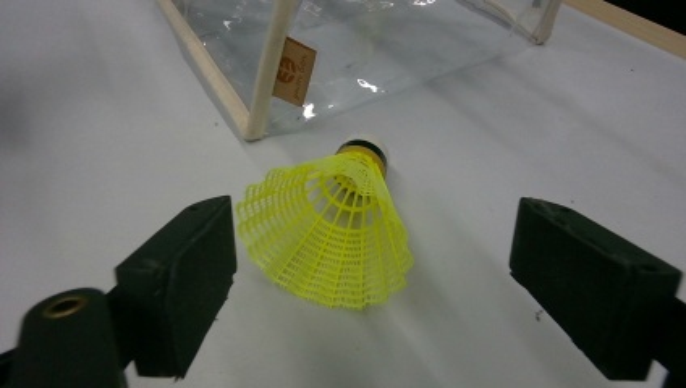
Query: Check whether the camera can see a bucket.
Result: No.
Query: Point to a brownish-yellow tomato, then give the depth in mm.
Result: I don't see any brownish-yellow tomato in this image.
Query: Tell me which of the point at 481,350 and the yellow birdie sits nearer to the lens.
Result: The point at 481,350.
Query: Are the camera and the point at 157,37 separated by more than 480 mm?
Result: No.
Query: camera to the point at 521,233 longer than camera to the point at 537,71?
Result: No.
